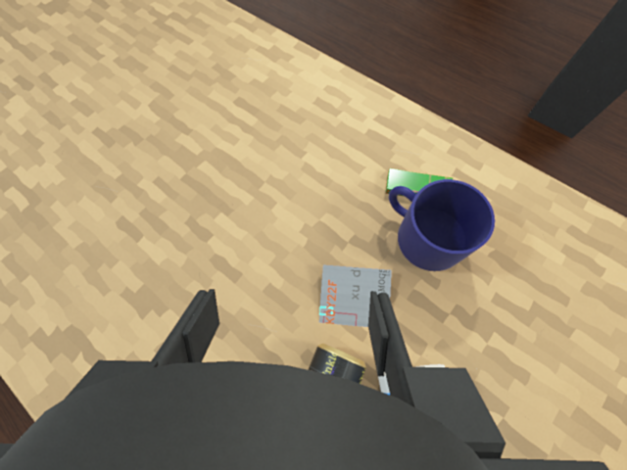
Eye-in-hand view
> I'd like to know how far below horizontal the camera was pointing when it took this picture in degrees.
69
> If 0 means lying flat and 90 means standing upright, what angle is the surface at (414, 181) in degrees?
0
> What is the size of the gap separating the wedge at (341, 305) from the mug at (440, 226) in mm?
28
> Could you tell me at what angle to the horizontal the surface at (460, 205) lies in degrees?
90
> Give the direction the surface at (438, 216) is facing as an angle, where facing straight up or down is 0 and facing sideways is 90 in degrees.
1
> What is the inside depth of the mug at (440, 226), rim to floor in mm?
66
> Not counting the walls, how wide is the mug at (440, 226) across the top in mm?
76
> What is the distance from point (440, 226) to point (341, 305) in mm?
155
